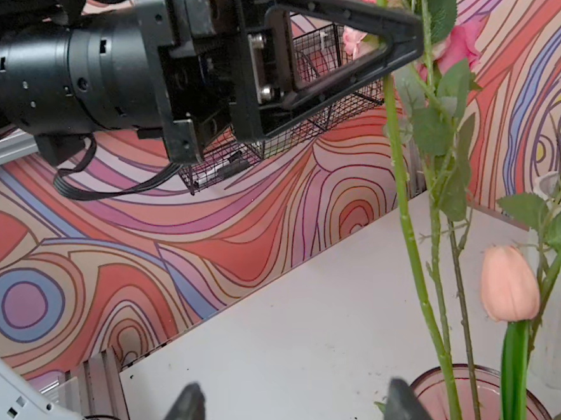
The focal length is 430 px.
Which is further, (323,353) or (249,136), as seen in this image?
(323,353)

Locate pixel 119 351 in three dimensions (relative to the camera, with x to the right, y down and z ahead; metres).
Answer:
(-0.284, 0.231, 0.790)

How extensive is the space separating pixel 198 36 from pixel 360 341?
0.580 metres

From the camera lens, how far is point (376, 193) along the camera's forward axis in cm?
97.3

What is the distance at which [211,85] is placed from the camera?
0.604 ft

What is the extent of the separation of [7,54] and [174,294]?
64.8 cm

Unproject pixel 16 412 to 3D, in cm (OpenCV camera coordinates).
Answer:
(-23.5, 16.7, 40.5)

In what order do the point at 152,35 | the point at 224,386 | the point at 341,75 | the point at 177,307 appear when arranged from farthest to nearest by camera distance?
the point at 177,307 → the point at 224,386 → the point at 341,75 → the point at 152,35

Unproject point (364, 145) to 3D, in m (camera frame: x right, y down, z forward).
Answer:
(0.180, -0.133, 0.911)

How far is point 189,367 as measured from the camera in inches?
27.45

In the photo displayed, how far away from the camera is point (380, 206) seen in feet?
3.254

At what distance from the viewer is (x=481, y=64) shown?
30.10 inches

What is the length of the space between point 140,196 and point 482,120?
651mm

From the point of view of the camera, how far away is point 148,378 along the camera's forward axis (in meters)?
0.698

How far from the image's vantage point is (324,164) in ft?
2.883

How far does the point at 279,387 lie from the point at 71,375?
1.196 ft

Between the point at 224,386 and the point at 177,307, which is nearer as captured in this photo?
the point at 224,386

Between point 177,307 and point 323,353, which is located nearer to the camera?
point 323,353

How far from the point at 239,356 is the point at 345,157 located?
0.428 m

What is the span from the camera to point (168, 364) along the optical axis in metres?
0.715

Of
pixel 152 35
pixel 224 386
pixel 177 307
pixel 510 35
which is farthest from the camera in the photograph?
pixel 177 307

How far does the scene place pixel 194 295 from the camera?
827 mm

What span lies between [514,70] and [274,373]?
0.616 m
